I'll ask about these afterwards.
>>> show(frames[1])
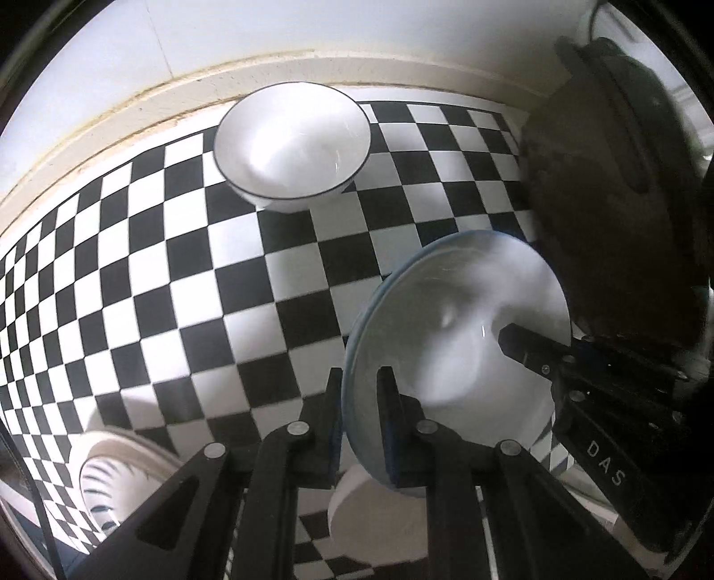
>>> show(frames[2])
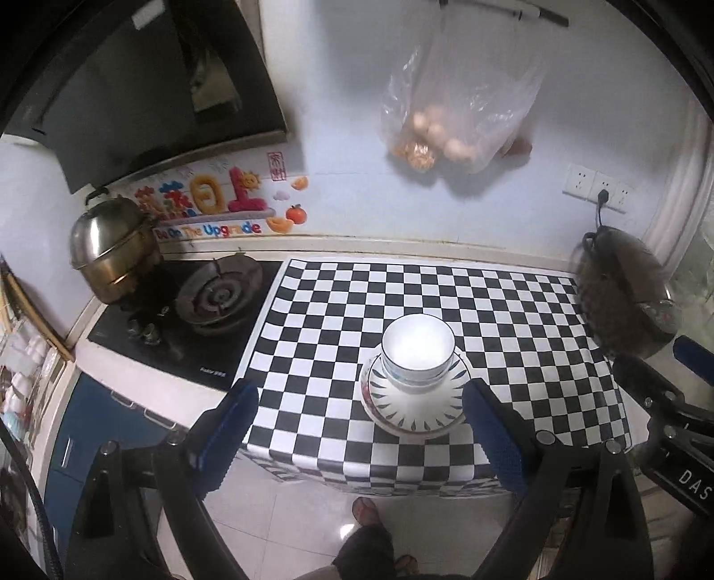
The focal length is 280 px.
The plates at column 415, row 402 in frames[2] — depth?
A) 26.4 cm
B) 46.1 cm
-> B)
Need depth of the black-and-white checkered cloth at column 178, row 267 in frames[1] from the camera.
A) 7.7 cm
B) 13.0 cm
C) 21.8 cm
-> C)
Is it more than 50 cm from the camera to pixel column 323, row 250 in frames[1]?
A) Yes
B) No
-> B)
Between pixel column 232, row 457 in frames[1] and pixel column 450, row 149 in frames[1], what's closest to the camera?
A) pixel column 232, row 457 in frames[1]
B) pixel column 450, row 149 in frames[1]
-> A)
